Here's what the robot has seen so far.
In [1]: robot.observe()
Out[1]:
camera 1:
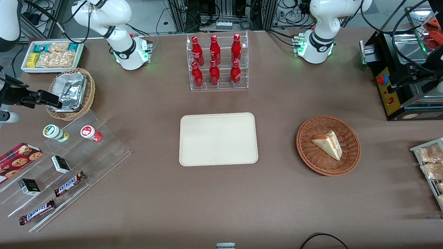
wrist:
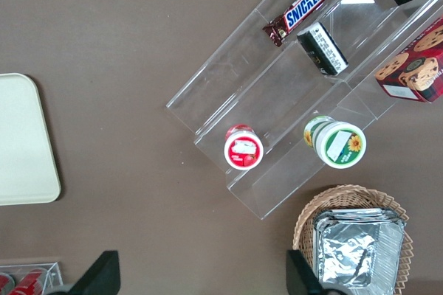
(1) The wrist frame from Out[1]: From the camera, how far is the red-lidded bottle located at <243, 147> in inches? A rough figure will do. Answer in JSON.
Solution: {"answer_in": 16}
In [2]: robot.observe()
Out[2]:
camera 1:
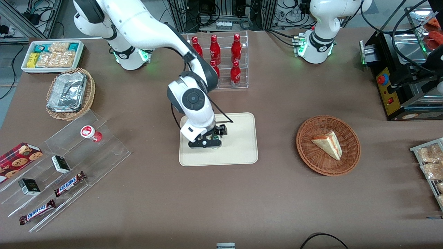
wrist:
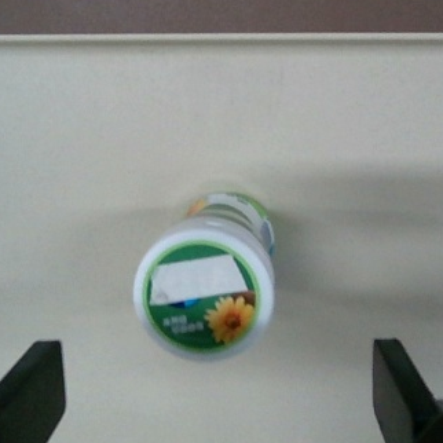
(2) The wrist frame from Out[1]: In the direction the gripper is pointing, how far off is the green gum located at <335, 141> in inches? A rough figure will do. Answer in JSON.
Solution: {"answer_in": 7}
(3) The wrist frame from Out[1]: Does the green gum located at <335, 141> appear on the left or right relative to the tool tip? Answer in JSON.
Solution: {"answer": "right"}
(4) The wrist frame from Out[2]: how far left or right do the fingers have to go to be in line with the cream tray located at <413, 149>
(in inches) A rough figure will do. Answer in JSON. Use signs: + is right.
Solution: {"right_in": 4}
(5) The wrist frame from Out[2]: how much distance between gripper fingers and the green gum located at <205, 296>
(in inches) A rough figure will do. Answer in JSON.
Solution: {"answer_in": 2}
